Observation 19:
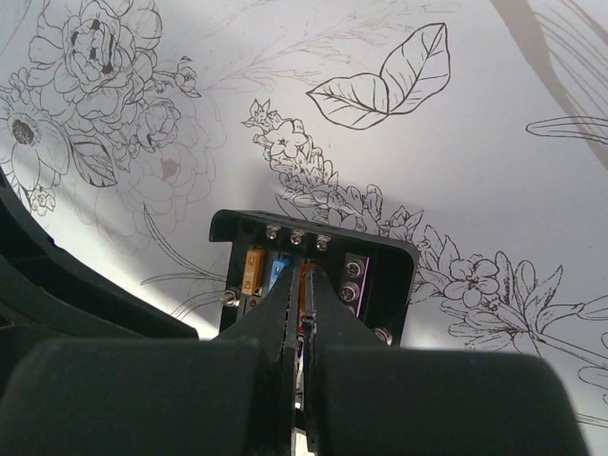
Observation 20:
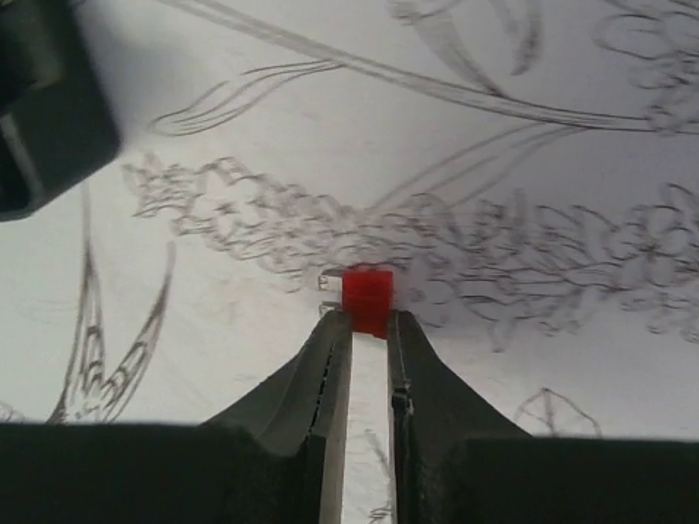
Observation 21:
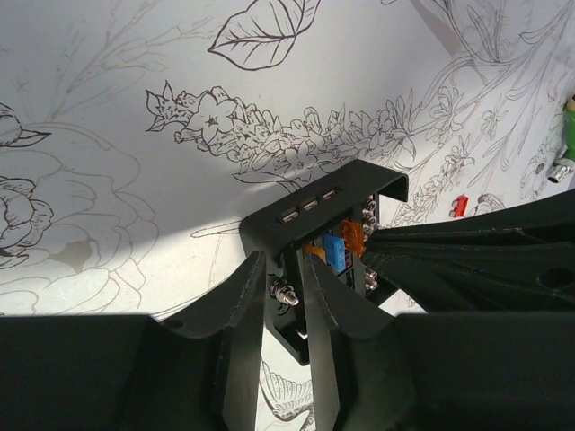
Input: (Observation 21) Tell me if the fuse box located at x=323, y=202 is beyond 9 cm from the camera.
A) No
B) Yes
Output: B)
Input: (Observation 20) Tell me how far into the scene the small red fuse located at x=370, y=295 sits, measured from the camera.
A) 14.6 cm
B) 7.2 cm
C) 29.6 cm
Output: A)
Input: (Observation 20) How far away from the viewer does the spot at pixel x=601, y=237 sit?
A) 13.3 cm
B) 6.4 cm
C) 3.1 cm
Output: A)
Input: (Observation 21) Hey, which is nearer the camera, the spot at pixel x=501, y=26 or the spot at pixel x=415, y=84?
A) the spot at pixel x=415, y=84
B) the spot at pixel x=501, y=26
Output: A)
